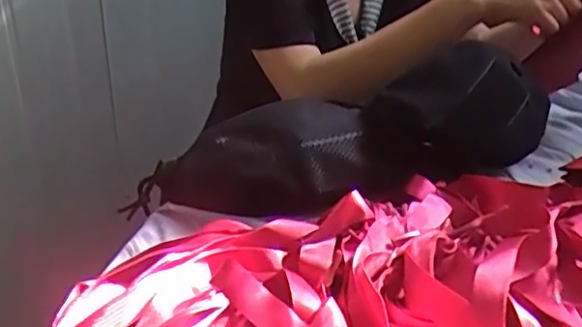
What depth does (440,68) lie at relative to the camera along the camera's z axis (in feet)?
1.875

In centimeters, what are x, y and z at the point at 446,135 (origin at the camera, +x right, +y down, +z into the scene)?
(14.4, -2.6, 57.1)

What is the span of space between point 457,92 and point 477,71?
26 millimetres

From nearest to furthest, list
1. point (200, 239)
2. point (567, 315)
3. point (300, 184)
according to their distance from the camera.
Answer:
point (567, 315), point (200, 239), point (300, 184)

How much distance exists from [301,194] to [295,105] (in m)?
0.146

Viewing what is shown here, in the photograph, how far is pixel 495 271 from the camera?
1.151 feet

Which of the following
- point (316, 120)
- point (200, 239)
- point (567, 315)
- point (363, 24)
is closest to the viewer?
point (567, 315)

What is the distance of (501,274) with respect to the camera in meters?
0.348

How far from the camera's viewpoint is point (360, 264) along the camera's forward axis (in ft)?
1.255

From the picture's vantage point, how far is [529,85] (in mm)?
591

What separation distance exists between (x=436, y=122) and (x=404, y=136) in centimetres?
3.2

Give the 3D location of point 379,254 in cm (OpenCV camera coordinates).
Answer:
(5.6, 5.8, 39.3)

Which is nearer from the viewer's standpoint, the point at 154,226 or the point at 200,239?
the point at 200,239

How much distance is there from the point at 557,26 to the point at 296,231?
41.7 cm

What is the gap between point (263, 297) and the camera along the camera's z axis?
1.169 feet

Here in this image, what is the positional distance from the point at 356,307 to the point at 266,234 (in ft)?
0.337

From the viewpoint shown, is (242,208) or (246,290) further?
(242,208)

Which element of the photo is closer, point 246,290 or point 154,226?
point 246,290

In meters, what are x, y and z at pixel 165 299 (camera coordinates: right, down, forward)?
(-0.078, 0.084, 0.383)

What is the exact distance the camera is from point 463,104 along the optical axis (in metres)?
0.560

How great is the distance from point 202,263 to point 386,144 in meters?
0.240

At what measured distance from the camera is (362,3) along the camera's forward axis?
1.031 m

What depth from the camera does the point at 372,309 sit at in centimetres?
36.7
